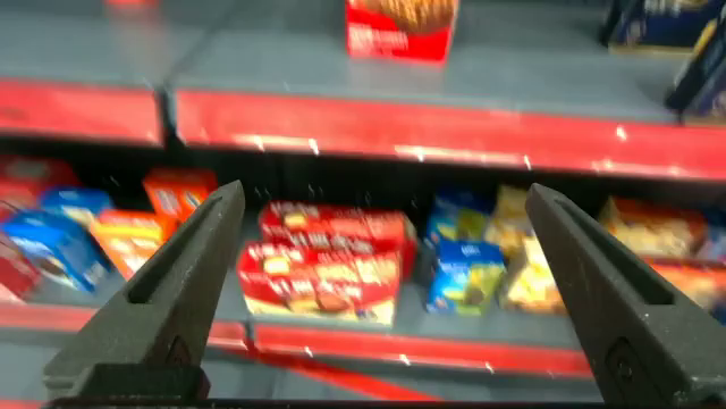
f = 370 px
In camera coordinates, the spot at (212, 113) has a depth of 31.0 centimetres.
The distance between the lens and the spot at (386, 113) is 29.8 centimetres.
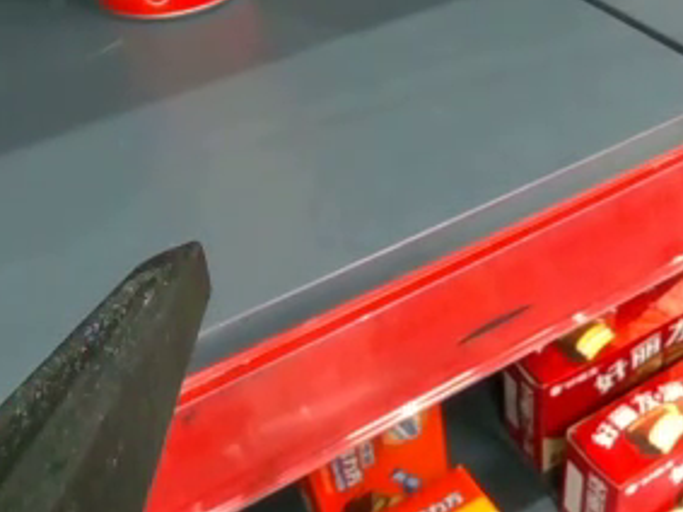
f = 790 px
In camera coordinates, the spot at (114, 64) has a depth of 34.3 centimetres.
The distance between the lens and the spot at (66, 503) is 8.4 centimetres.
